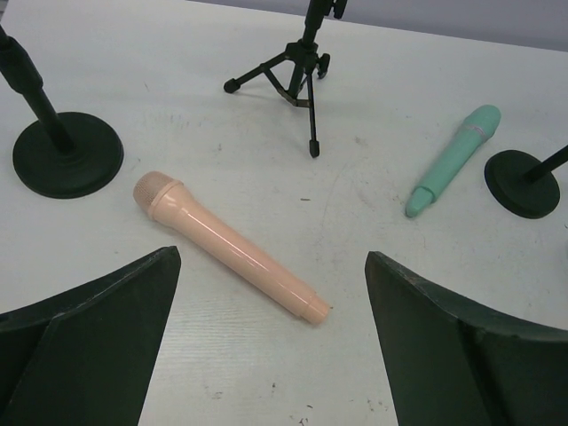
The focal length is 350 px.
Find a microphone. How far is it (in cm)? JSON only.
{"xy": [161, 195], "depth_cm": 34.6}
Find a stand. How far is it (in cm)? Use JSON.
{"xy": [300, 52], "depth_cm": 40.0}
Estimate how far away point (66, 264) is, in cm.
34.3
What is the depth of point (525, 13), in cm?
62.9
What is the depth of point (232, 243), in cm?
35.0
